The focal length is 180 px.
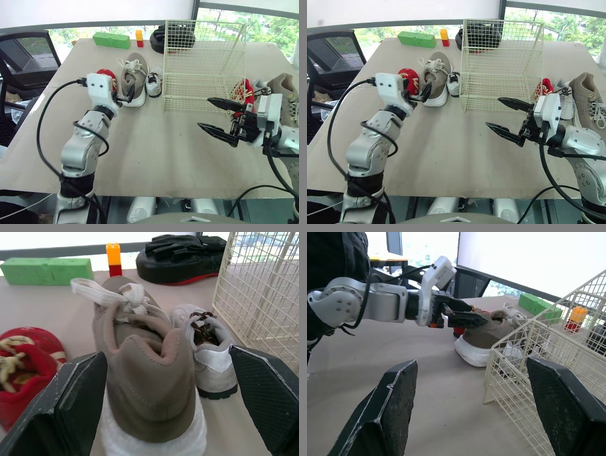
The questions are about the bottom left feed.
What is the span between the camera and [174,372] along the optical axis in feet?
0.300

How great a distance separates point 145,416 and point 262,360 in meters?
0.063

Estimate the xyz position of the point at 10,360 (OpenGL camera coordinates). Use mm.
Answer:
(-122, -15, -160)

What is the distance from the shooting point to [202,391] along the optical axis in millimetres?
196

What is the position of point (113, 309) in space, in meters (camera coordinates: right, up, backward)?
(-0.029, 0.026, -0.140)

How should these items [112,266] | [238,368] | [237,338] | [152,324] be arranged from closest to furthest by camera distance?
[238,368], [152,324], [237,338], [112,266]

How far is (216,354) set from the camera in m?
0.193

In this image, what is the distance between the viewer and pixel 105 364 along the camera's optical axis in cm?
9.0

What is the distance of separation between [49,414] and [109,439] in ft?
0.300

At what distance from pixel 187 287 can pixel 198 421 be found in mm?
325

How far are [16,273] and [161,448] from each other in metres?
0.480

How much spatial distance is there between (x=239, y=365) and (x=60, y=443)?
0.265 feet

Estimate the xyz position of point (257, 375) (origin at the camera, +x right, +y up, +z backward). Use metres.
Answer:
(0.043, -0.013, -0.074)

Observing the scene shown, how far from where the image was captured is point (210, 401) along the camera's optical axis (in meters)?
0.188

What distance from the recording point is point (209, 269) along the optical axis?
0.429m

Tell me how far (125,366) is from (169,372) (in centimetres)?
2.3

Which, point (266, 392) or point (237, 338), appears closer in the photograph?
point (266, 392)

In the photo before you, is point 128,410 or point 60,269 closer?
point 128,410

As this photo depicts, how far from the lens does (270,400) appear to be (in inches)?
2.65

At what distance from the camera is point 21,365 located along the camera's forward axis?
16.6cm

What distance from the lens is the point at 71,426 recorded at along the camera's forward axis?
0.058 m

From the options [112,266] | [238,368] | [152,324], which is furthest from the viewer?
[112,266]

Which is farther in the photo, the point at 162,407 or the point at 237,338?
the point at 237,338
